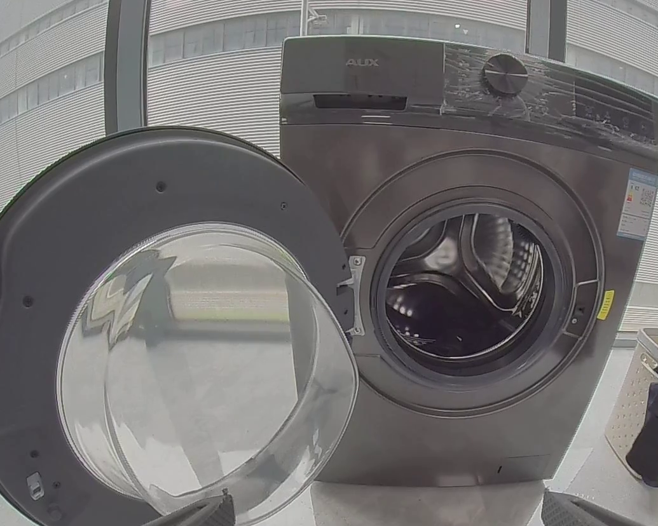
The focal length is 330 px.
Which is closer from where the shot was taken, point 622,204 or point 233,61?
point 622,204

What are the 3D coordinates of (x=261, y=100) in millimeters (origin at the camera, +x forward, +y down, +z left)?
(1204, -605, 257)

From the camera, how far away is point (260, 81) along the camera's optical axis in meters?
1.19

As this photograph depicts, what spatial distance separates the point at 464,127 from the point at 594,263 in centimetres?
30.0

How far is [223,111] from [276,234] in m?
1.09

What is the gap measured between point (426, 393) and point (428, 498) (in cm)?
28.9

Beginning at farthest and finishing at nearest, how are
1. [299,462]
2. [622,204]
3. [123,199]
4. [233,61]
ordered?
[233,61], [622,204], [299,462], [123,199]

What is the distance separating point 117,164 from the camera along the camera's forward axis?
229 mm

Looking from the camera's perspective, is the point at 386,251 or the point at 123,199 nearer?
the point at 123,199

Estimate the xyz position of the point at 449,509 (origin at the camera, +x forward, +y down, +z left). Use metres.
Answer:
(0.548, 0.524, -0.248)

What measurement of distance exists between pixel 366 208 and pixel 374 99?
5.77 inches

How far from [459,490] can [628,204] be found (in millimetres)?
677

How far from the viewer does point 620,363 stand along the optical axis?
103.4 centimetres

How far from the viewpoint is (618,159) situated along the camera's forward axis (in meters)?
0.38

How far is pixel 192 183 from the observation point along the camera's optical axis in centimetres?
27.3

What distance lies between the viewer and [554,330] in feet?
1.54

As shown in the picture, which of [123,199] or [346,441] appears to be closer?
[123,199]

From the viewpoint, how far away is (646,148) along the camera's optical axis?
1.171 feet

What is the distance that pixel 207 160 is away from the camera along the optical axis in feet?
0.92

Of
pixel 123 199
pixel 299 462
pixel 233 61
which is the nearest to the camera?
pixel 123 199

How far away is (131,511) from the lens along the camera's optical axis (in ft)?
0.80

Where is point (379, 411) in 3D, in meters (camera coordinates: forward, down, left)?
(0.561, 0.272, -0.090)

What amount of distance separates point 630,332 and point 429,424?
1470mm
